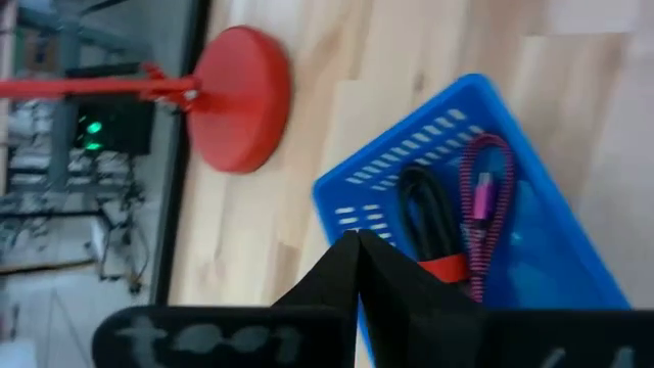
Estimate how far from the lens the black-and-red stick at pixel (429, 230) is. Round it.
19 centimetres.
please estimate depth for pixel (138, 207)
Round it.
243 centimetres.
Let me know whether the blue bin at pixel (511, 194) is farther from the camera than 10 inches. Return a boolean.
False
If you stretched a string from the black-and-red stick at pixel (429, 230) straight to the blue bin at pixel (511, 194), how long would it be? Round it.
5 centimetres.
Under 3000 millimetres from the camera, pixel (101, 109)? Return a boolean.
True
